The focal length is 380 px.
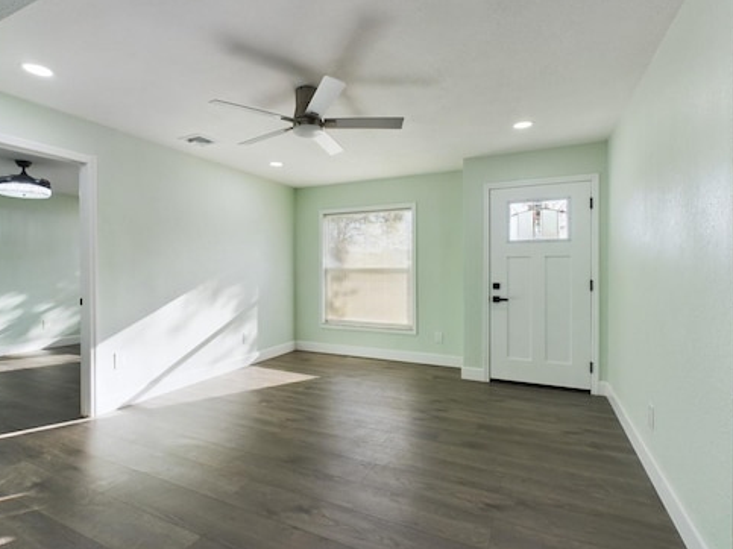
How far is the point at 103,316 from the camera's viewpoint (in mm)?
3146

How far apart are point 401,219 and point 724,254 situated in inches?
154

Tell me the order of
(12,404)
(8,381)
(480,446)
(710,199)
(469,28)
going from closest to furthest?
(710,199) < (469,28) < (480,446) < (12,404) < (8,381)

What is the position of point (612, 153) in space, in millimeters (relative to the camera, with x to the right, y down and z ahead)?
(2268, -1144, 3630)

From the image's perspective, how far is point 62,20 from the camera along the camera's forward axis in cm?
168

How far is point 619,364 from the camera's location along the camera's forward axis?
3.42 meters

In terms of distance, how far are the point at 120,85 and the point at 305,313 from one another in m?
3.98

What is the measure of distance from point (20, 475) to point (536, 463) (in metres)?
3.17

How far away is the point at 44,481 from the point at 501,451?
284 cm

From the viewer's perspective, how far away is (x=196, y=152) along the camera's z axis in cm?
387

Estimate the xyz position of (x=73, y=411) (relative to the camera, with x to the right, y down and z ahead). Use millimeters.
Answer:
(-2572, 1186, 3252)

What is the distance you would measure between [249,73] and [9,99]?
72.4 inches

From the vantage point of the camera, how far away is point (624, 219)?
314 centimetres

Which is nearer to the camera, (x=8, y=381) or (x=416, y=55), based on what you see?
(x=416, y=55)

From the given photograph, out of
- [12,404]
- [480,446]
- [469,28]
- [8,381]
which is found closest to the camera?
[469,28]

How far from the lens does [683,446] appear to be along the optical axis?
193 cm

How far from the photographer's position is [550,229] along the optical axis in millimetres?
4104

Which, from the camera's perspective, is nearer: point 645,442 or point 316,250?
point 645,442

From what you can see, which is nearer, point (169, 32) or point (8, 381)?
point (169, 32)

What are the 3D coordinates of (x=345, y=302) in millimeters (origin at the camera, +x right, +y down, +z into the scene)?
(-337, 380, 5594)

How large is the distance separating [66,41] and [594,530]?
3639mm

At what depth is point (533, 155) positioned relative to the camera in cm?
409

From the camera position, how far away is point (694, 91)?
1.69 m
